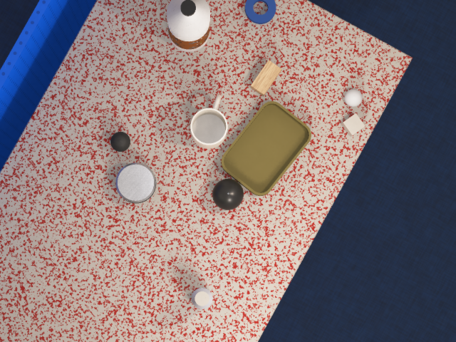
I'd like to know the distance between the ball at (353, 97) and the block at (266, 78). (Unit: feet)
Answer:
0.6
Find the distance between the ball at (353, 97) and the camera. (Unit: feet)
Answer:
11.3
Measure point (186, 51) to point (189, 5), straight line. (Unit: feet)
Answer:
1.0
Straight-line distance, point (224, 195) to point (243, 143)? (Unit: feet)
Answer:
0.4
does point (243, 143) exceed 27 feet in distance from the camera
Answer:
no
What's the camera depth reading for the block at (266, 78)? (Unit: feet)
Answer:
11.3
What distance is point (224, 195) from the camera at? (Unit: feet)
Answer:
11.1
